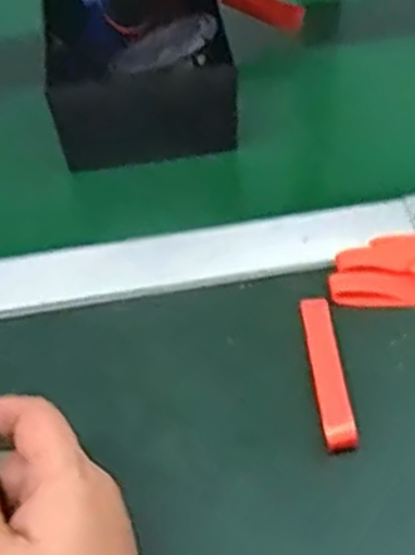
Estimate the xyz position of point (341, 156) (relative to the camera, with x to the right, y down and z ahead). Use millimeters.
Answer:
(153, -138, 971)

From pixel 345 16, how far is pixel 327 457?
574 mm

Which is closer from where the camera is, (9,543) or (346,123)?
(9,543)

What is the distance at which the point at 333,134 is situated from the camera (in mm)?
954

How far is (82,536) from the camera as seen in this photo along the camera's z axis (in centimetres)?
34.0

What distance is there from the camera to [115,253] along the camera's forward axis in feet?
1.696

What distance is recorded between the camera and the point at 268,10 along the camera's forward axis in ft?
2.039

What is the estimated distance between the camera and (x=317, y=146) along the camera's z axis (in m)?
0.964

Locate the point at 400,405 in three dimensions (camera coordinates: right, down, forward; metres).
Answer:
(0.101, 0.067, 0.448)

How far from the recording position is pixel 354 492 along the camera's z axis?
41.9 cm

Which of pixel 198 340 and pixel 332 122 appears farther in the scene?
pixel 332 122

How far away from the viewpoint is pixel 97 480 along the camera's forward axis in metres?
0.361

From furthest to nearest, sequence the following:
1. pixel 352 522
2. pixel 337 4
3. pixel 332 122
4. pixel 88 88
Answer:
pixel 332 122
pixel 337 4
pixel 88 88
pixel 352 522

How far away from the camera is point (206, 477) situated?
432mm

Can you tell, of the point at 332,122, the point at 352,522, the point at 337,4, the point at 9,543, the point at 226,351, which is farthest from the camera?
the point at 332,122

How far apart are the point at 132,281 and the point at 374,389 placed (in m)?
0.152

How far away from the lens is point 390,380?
45.7cm

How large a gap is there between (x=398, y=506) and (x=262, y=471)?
0.068 meters

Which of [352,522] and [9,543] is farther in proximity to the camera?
[352,522]

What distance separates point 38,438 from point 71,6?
0.298m

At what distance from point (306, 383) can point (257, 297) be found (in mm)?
64

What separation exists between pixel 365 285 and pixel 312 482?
0.122 metres

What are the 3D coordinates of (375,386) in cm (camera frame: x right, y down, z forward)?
(8.9, 5.8, 45.3)
